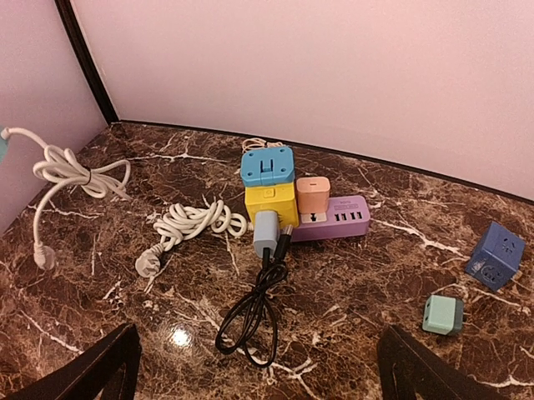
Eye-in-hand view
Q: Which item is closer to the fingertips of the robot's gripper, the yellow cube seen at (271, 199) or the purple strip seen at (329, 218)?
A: The yellow cube.
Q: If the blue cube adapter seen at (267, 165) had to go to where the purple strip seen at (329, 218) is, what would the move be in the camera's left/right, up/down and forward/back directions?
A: 8.5 cm right, 6.7 cm down, 2.9 cm forward.
